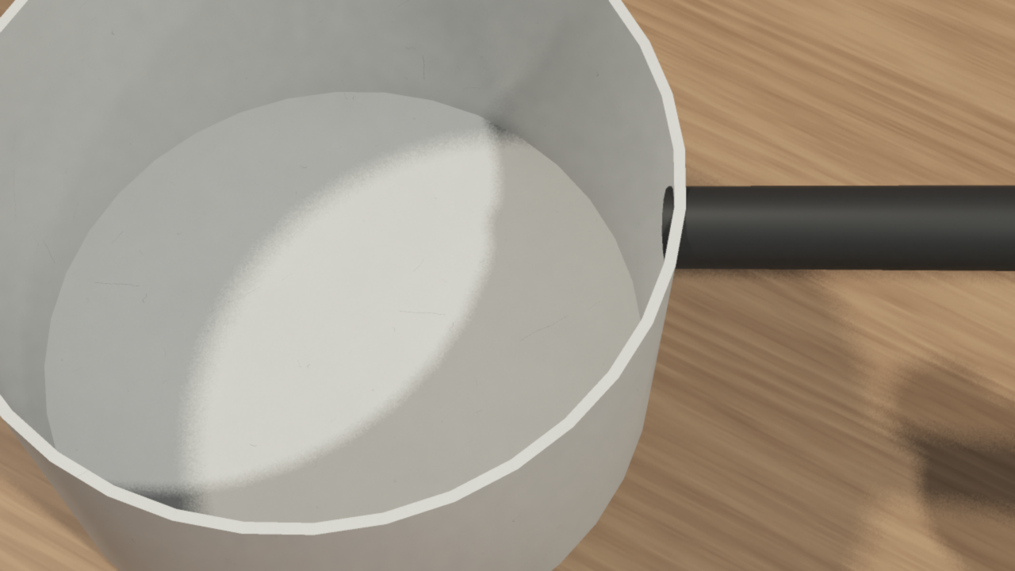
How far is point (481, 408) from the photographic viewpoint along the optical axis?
0.60 metres

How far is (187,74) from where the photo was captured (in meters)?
0.62

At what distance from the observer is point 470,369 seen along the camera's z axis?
1.993ft

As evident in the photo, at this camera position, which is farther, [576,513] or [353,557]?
[576,513]

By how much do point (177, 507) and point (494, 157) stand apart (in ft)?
0.51

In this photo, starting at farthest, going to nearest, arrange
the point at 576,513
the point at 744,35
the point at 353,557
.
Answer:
the point at 744,35 > the point at 576,513 > the point at 353,557

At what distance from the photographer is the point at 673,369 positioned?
61.1cm

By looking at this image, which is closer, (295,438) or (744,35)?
(295,438)

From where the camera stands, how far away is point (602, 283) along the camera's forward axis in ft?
2.03

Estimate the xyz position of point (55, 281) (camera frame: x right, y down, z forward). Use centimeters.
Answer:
(-14.3, -0.1, 61.6)

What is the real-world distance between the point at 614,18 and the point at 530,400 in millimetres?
129

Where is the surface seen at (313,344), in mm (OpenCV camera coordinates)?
(-61, 19, 612)

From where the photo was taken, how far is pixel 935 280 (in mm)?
623

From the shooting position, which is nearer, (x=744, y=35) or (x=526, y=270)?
(x=526, y=270)

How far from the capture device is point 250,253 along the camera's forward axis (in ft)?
2.06

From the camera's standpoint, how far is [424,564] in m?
0.51

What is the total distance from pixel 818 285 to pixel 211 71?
0.21m

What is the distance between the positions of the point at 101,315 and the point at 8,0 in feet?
0.43

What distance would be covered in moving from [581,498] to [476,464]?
0.186ft

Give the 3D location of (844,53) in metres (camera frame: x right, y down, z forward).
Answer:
(0.115, -0.079, 0.662)

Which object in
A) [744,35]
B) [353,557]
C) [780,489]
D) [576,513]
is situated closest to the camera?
[353,557]

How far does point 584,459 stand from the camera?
515 mm

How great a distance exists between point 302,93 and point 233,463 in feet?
0.43
